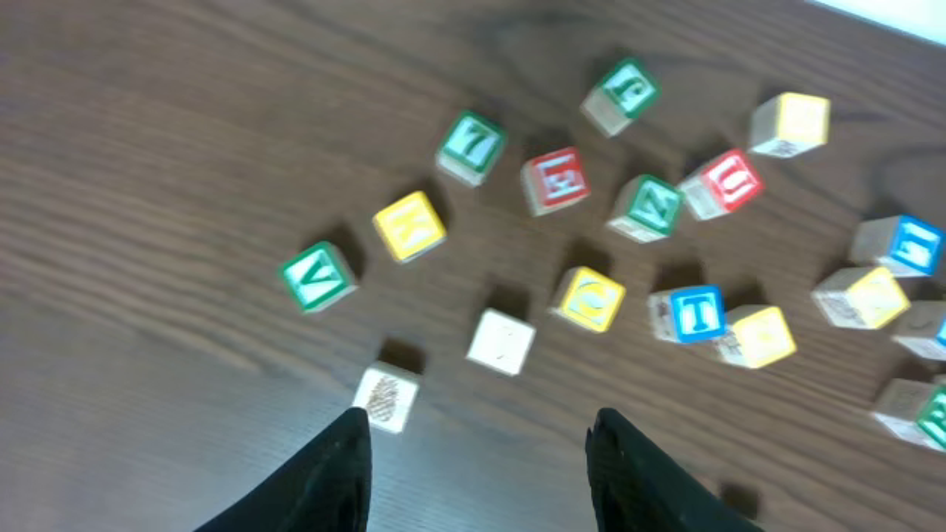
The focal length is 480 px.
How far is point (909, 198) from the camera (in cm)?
33.2
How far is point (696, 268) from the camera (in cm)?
31.8
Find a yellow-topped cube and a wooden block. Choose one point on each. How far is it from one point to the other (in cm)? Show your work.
Yellow-topped cube: pixel (589, 297), depth ≈ 28.1 cm
Wooden block: pixel (793, 117), depth ≈ 29.7 cm
Offset in the image plane ≈ 17.3 cm
Depth offset = 29.7 − 28.1 = 1.6 cm
Straight-line distance = √(offset in the image plane² + depth offset²) = √(17.3² + 1.6²) = 17.4 cm
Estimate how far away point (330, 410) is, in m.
0.295
